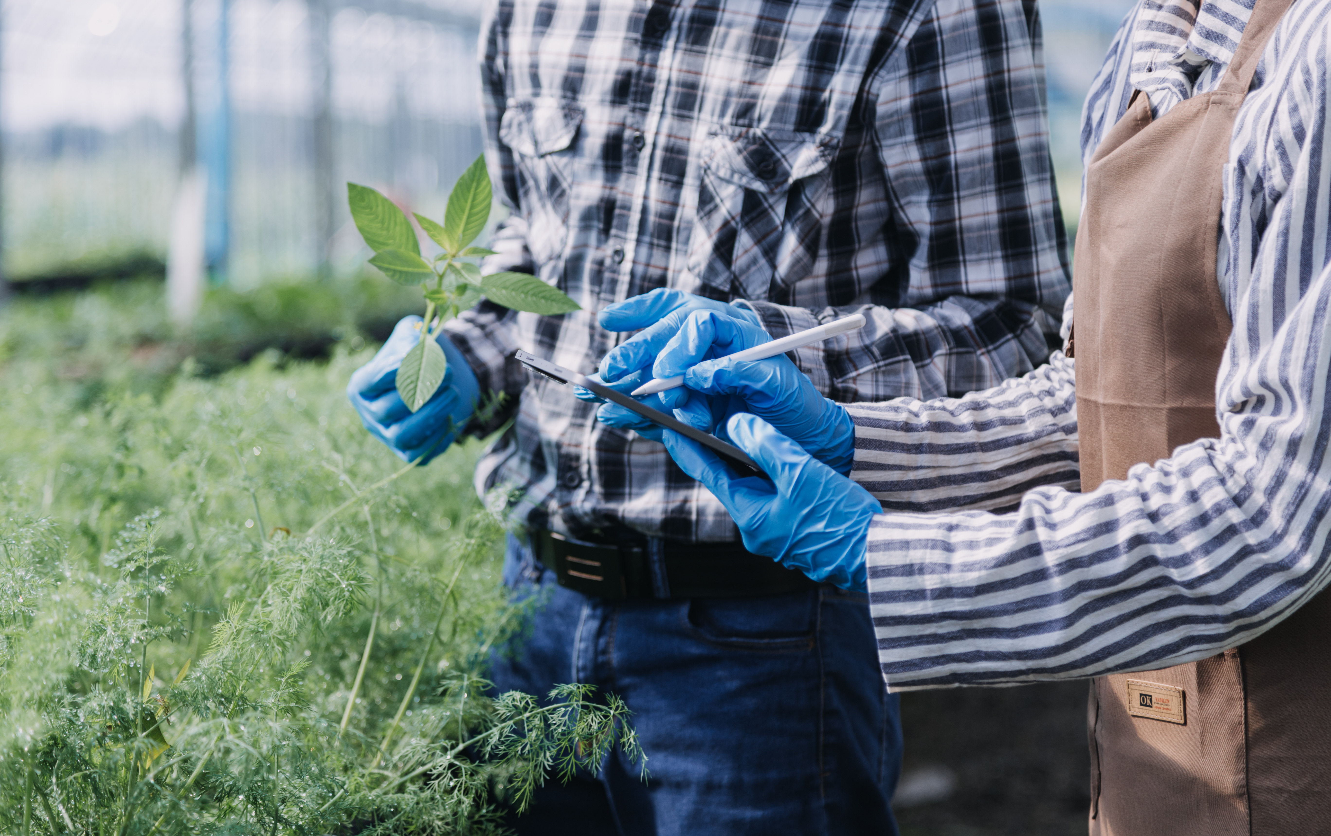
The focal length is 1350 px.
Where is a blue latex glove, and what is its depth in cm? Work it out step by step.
Pixel: (731, 385)
Endpoints: (622, 345), (853, 433)
Apparent size = sqrt((853 - 622)**2 + (433 - 345)**2) = 247 px
Real size ~ 17.1 cm
Depth = focal length * real size / apparent size = 1350 * 17.1 / 247 = 93.5 cm
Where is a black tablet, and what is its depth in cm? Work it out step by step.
Pixel: (647, 413)
Endpoints: (514, 354), (767, 477)
Apparent size = sqrt((767 - 514)**2 + (477 - 354)**2) = 281 px
Real size ~ 18.6 cm
Depth = focal length * real size / apparent size = 1350 * 18.6 / 281 = 89.4 cm
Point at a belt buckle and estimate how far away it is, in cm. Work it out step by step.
Pixel: (588, 567)
Endpoints: (548, 543), (626, 589)
Apparent size = sqrt((626 - 548)**2 + (589 - 543)**2) = 91 px
Real size ~ 7.0 cm
Depth = focal length * real size / apparent size = 1350 * 7.0 / 91 = 103.8 cm
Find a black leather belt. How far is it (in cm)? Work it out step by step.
Pixel: (664, 569)
Endpoints: (537, 558), (816, 585)
Apparent size = sqrt((816 - 537)**2 + (585 - 558)**2) = 280 px
Real size ~ 21.6 cm
Depth = focal length * real size / apparent size = 1350 * 21.6 / 280 = 104.1 cm
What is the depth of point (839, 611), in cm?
104.8
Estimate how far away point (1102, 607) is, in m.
0.734
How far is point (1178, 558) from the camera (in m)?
0.718
